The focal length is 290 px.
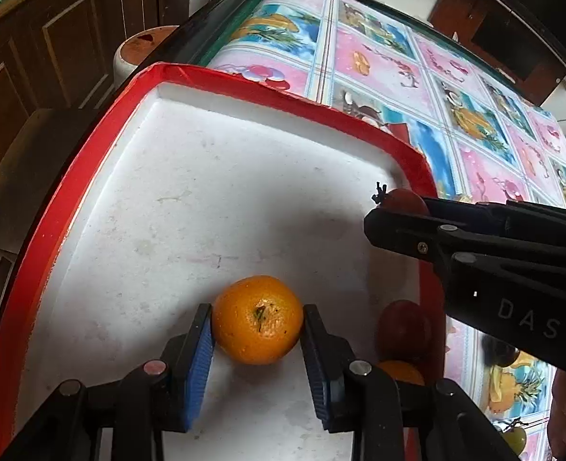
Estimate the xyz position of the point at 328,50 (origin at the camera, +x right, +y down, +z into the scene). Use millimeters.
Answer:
(51, -188, 265)

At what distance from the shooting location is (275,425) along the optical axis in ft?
0.375

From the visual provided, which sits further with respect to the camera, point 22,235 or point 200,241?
point 22,235

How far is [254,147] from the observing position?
17.8cm

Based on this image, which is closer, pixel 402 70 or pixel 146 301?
pixel 146 301

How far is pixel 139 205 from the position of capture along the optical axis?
0.141m

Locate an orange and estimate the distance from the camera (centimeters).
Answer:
(259, 320), 10.0 centimeters

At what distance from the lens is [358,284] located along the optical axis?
0.516 feet

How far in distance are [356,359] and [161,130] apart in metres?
0.164

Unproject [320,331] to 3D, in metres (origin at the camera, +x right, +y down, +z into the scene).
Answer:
(0.014, 0.037, 0.103)

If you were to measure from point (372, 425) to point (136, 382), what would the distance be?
0.063m

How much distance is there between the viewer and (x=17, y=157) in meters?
0.414

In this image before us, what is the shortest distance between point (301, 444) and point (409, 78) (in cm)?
37.0

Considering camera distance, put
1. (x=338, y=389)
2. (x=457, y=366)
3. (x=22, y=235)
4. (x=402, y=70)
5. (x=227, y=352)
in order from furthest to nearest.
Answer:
(x=22, y=235) → (x=402, y=70) → (x=457, y=366) → (x=227, y=352) → (x=338, y=389)

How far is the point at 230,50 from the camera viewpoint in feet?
0.753

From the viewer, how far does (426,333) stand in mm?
130

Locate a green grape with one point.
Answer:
(516, 438)

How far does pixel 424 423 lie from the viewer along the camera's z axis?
0.207 ft

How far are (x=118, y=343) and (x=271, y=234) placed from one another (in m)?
0.094
